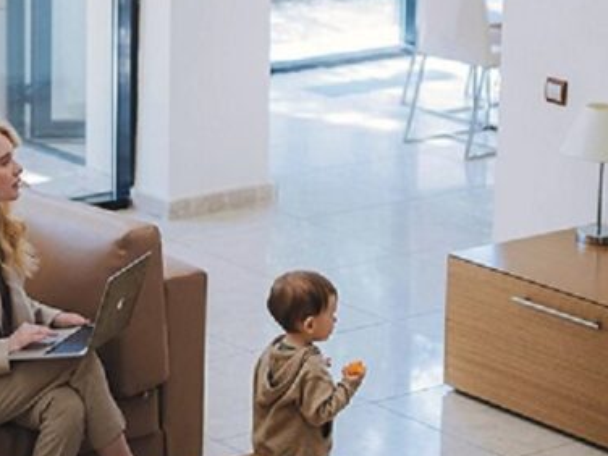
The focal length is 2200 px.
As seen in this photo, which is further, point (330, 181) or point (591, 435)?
point (330, 181)

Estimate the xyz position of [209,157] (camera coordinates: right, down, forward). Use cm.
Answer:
(-39, -29, 906)

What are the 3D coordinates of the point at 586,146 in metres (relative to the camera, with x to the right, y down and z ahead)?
(0.88, -0.26, 6.87)

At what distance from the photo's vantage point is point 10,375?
5.50 meters

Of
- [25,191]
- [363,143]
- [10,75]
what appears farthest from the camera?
[363,143]

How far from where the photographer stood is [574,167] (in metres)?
7.34

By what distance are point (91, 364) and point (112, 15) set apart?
349 cm

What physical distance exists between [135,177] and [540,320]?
287 centimetres

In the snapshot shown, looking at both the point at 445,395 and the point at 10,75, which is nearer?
the point at 445,395

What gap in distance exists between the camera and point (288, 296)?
5107 millimetres

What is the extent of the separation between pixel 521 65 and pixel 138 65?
6.77 feet

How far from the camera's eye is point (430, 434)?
21.9 feet

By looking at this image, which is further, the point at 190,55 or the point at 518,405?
the point at 190,55

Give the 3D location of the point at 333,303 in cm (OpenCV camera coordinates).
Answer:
(7, 18, 519)

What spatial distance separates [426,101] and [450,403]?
4557 mm

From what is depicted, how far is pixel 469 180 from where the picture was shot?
9.75 m

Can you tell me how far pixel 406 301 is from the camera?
796cm

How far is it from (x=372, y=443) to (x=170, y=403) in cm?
82

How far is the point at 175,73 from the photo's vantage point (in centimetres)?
884

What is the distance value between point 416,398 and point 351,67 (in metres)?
5.36

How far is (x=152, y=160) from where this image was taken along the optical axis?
8.99 metres

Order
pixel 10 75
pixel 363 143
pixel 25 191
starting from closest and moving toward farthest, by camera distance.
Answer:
pixel 25 191
pixel 10 75
pixel 363 143

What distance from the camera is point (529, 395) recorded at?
6.75 meters
